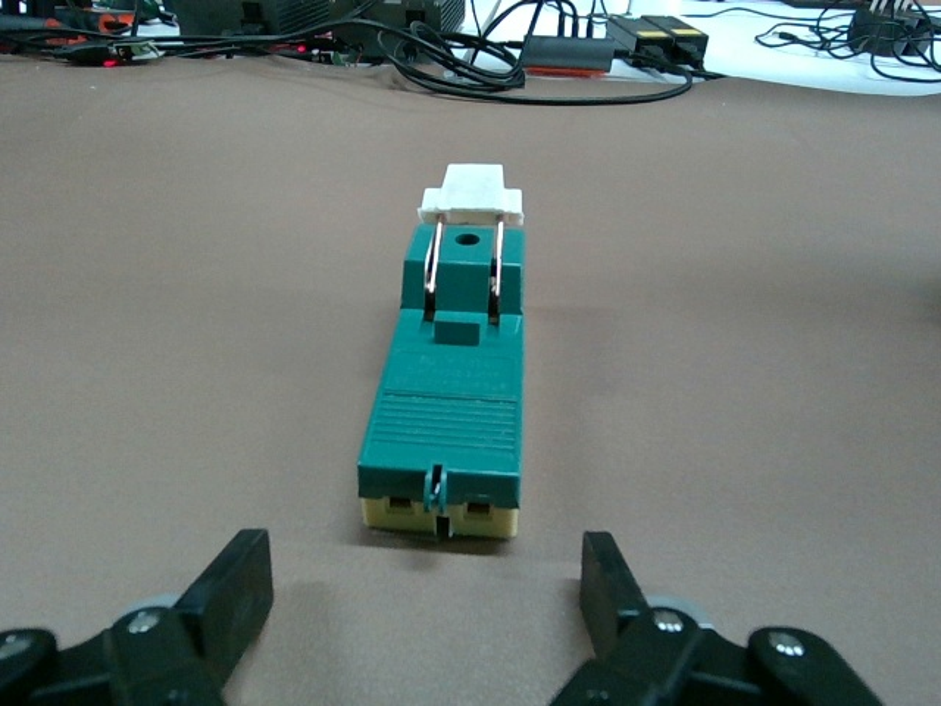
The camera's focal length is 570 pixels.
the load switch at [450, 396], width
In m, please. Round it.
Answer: 0.04 m.
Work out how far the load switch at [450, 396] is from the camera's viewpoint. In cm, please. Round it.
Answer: 17 cm.
